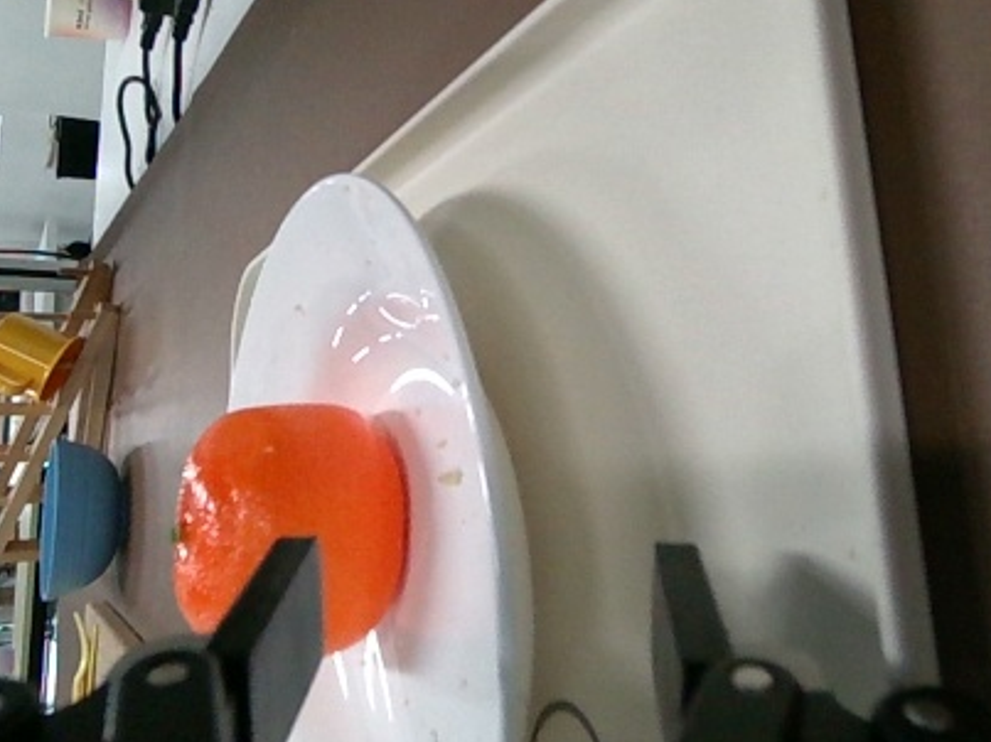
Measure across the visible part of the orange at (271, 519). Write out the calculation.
Real size ≈ 6.3 cm
Opposite edges: (177, 506), (406, 538)
Size in the image = sqrt((406 - 177)^2 + (538 - 506)^2) = 231 px
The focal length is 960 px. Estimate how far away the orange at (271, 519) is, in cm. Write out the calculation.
Distance = focal length * real size / size in the image = 960 * 6.3 / 231 = 26.2 cm
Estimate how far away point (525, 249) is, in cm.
23.9
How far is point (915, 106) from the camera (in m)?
0.14
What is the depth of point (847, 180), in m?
0.15
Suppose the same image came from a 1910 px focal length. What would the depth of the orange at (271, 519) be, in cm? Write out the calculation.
Distance = focal length * real size / size in the image = 1910 * 6.3 / 231 = 52.1 cm
